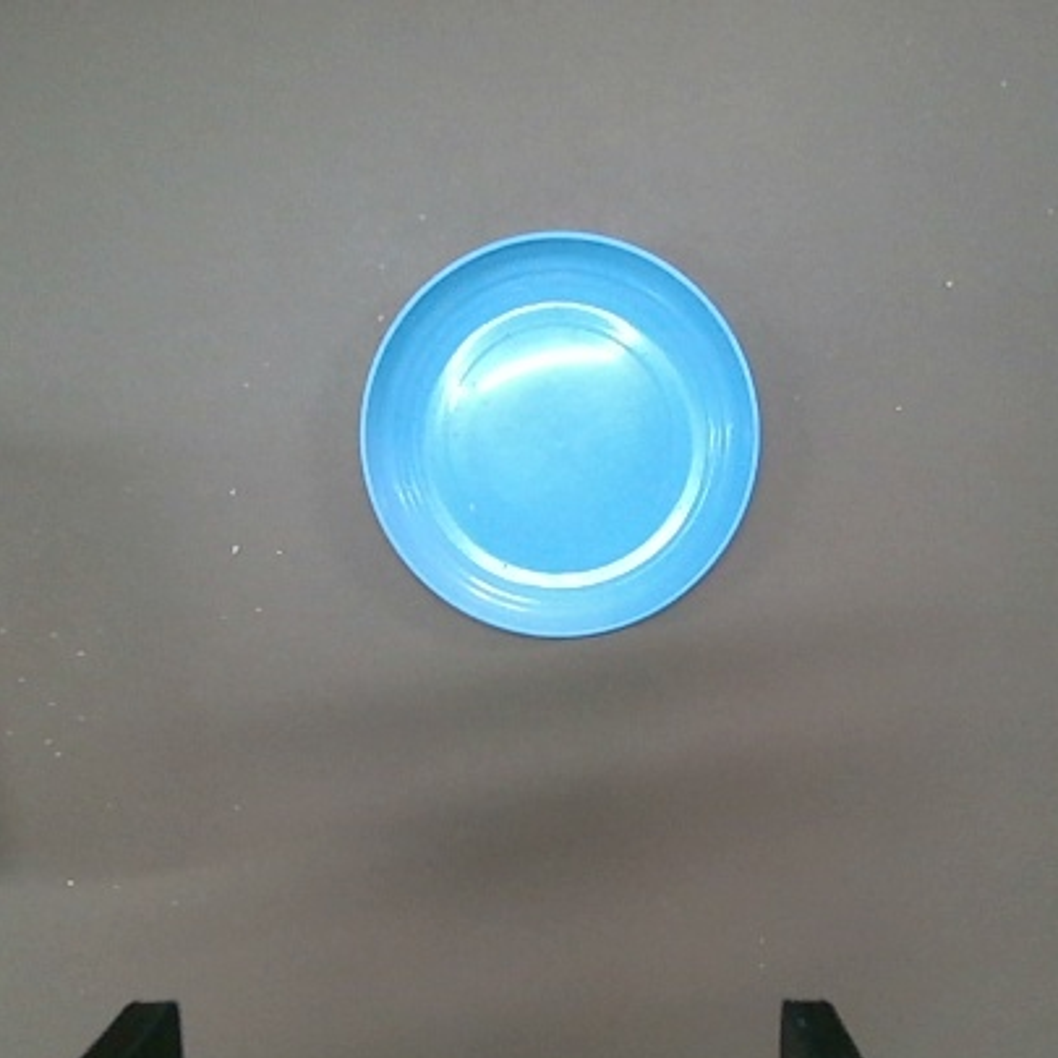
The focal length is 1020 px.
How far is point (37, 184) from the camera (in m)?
0.497
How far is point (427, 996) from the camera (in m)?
0.583
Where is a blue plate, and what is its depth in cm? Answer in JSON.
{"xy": [560, 429], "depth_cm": 51.7}
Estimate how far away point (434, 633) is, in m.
0.544
